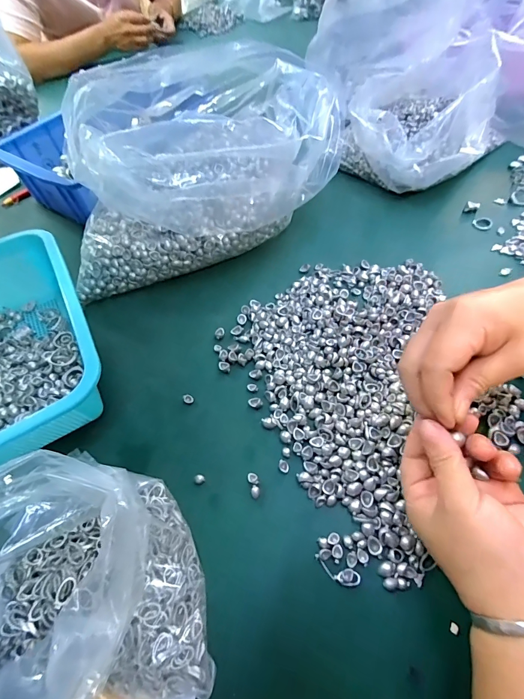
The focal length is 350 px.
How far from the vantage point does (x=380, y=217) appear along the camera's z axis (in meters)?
0.47

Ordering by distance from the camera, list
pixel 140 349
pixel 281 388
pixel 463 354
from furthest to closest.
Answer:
1. pixel 140 349
2. pixel 281 388
3. pixel 463 354

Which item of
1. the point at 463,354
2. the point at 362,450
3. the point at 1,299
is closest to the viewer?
the point at 463,354

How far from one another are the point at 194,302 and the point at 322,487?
0.26 m

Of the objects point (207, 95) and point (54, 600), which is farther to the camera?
point (207, 95)

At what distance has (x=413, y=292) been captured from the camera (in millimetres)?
381

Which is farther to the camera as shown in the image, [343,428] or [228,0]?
[228,0]

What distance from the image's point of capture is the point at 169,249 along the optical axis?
40.5 cm

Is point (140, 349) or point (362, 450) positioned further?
point (140, 349)

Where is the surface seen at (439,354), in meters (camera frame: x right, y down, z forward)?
(0.110, 0.003, 0.211)

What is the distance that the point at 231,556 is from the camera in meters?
0.26

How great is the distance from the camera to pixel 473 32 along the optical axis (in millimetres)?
576

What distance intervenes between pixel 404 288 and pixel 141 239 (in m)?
0.30

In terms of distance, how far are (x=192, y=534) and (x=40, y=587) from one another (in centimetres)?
10.1

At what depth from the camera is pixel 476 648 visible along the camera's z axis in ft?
0.57

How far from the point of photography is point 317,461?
0.952ft

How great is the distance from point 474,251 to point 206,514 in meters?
0.42

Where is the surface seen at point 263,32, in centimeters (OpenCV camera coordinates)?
(0.5, -91.6, 103.5)

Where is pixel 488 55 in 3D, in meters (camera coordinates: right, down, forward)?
(0.268, -0.346, 0.415)

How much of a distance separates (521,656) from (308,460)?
167 mm

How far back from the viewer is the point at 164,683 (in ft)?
0.71

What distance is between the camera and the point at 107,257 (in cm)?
41.1

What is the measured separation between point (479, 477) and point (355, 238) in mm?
325
